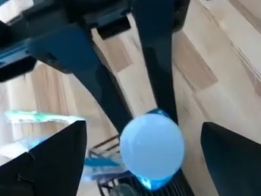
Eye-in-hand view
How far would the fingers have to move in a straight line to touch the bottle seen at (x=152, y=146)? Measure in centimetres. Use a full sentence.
Measured from the fingertips, the bottle seen at (x=152, y=146) is 2.7 centimetres away.
